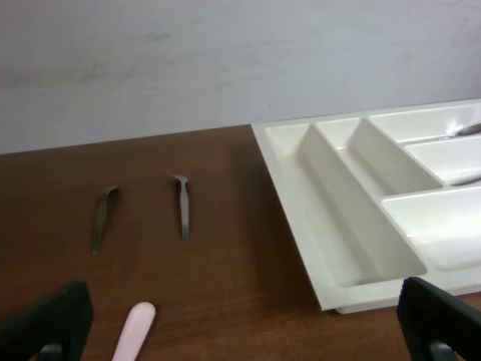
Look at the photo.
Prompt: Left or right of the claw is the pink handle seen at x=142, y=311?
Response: left

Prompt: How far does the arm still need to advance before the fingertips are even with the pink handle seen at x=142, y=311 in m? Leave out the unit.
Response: 0.130

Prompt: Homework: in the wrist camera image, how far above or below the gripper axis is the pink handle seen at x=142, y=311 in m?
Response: down: 0.150

